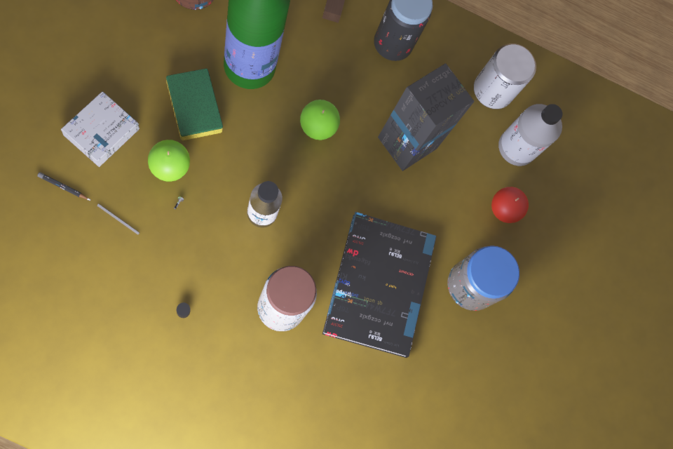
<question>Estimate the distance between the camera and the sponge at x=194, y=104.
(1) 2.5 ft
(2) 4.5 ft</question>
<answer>2</answer>
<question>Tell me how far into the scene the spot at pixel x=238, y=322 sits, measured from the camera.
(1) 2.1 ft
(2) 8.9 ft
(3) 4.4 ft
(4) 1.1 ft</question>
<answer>3</answer>
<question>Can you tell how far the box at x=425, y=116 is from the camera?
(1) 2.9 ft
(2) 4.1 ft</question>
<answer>2</answer>
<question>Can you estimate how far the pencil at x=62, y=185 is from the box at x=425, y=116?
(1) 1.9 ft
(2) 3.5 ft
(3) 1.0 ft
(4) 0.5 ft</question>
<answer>1</answer>
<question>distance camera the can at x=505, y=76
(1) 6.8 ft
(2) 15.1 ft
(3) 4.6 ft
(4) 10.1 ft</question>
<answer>3</answer>
